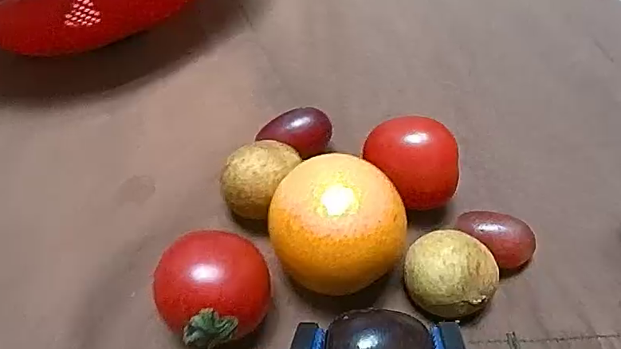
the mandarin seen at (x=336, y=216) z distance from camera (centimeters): 12.4
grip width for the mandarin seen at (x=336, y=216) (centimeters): 3.6
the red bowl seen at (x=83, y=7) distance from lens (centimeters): 17.2
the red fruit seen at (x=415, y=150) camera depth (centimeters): 15.1
